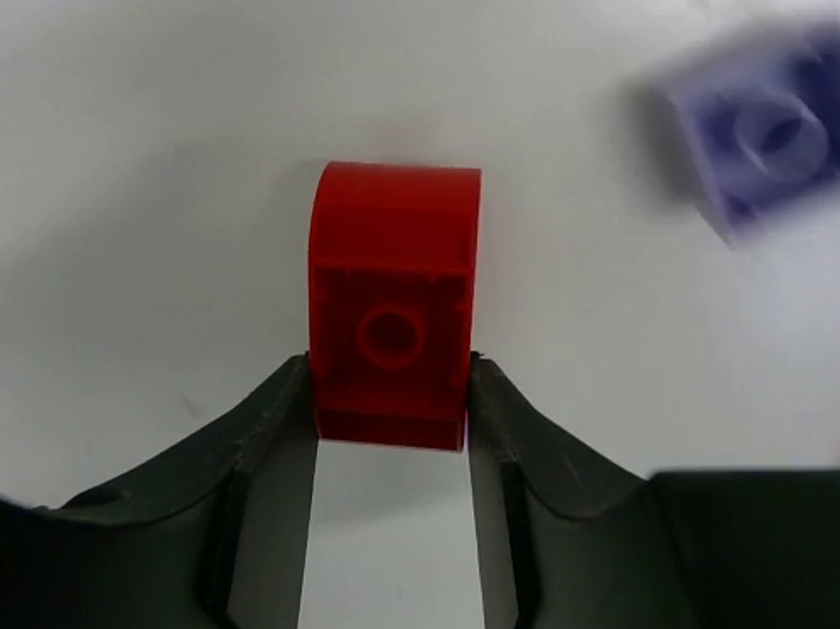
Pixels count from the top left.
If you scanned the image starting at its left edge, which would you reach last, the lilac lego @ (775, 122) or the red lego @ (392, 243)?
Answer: The lilac lego
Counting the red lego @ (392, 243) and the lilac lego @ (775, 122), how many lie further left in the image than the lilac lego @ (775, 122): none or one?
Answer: One
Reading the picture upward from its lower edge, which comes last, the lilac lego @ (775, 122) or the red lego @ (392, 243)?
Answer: The lilac lego
